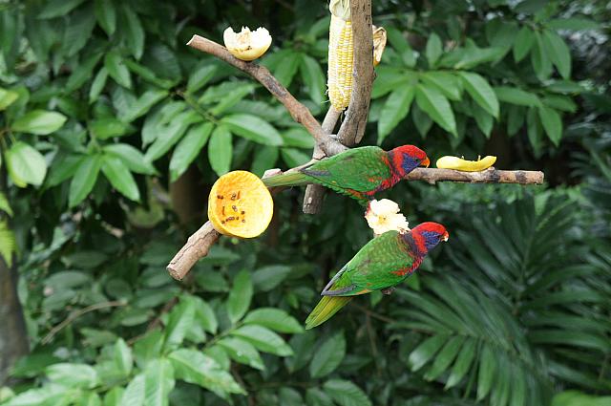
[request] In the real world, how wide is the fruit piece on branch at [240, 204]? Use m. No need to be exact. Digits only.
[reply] 0.1
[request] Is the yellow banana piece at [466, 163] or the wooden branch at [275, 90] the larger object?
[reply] wooden branch
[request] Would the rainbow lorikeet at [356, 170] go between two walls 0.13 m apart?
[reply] Yes.
